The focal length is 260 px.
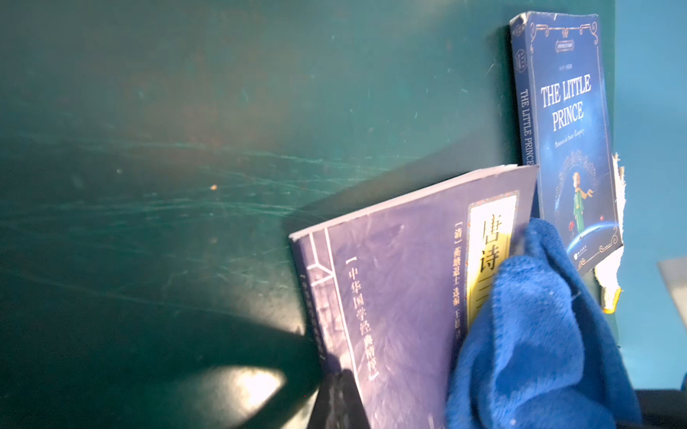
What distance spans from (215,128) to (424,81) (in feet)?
0.313

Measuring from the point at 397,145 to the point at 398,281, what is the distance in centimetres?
5.4

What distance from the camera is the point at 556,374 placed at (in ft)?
0.403

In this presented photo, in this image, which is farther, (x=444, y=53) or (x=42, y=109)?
(x=444, y=53)

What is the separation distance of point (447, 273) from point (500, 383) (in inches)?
2.19

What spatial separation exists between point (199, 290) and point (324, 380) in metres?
0.048

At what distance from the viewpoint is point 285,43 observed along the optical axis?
0.082m

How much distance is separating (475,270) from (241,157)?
0.117 metres

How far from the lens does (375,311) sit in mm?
99

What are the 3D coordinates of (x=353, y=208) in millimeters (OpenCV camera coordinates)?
(4, -2, 101)

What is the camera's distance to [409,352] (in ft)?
0.362

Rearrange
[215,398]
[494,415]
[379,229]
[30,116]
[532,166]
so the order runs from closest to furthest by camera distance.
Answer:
[30,116]
[215,398]
[379,229]
[494,415]
[532,166]

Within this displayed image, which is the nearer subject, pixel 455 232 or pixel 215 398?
pixel 215 398

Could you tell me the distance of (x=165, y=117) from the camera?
0.065m

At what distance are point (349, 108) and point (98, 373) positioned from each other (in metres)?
0.100

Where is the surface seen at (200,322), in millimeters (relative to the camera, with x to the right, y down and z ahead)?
(-40, 28, 71)

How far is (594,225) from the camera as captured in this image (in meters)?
0.247

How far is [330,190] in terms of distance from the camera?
94 millimetres

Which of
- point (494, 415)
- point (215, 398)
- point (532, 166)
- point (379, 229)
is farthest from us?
point (532, 166)

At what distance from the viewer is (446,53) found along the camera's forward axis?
0.131 m

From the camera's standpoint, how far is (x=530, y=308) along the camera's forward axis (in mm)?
129

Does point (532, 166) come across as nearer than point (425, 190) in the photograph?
No

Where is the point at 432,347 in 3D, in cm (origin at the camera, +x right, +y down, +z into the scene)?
(4.0, 5.7, 11.9)
